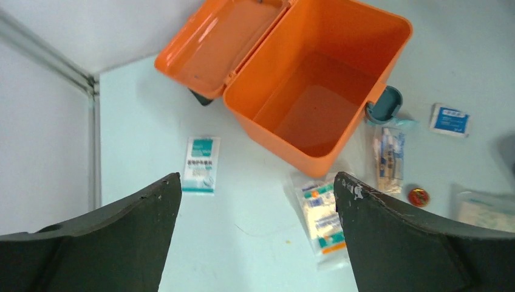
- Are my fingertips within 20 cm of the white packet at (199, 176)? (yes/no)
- No
